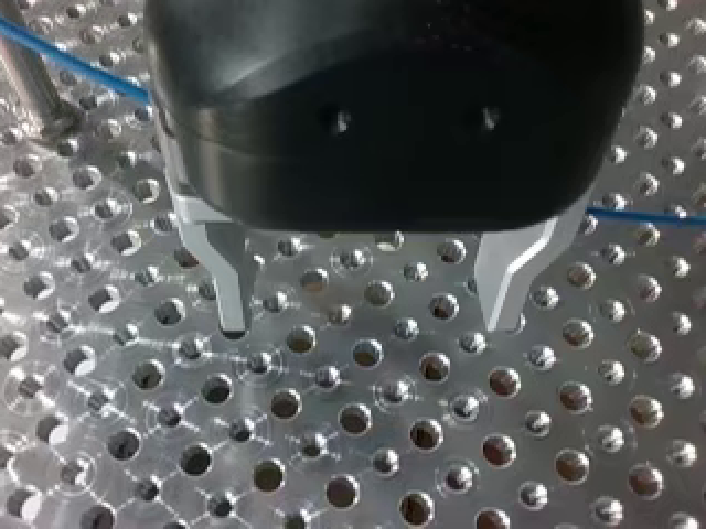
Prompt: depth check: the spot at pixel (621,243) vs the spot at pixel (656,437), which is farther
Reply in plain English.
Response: That's the spot at pixel (621,243).

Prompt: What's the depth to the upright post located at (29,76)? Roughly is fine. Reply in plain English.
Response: Estimated at 20 centimetres.

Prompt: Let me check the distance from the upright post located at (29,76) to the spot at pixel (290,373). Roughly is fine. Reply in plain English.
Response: Looks like 12 centimetres.

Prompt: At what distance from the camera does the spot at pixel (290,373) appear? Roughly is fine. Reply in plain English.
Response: 19 centimetres from the camera.

